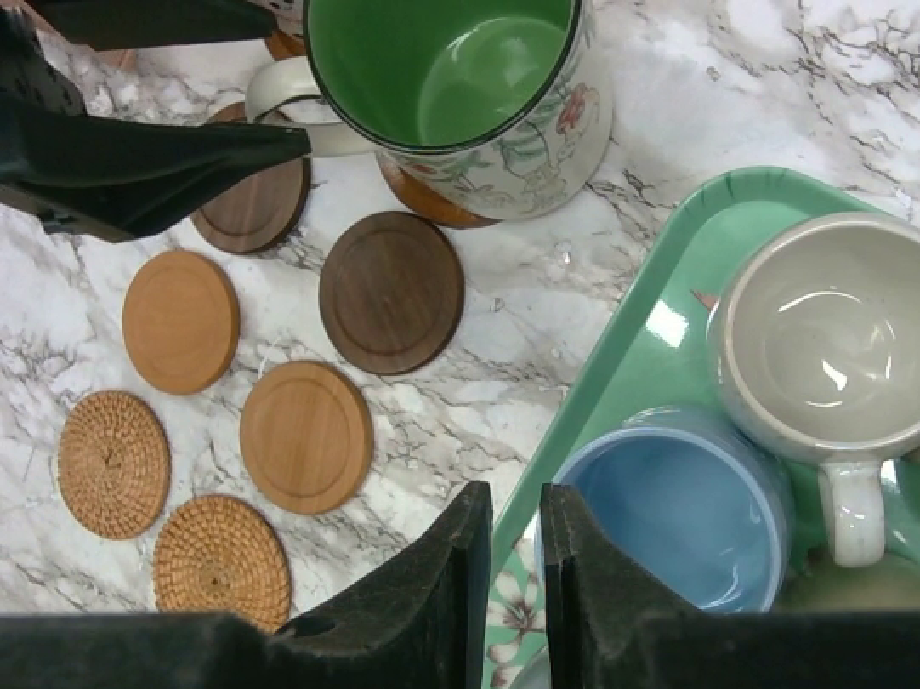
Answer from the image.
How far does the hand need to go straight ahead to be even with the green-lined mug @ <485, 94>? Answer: 25.0 cm
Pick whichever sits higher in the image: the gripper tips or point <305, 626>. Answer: the gripper tips
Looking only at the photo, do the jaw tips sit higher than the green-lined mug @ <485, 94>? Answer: no
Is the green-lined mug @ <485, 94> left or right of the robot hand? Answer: left
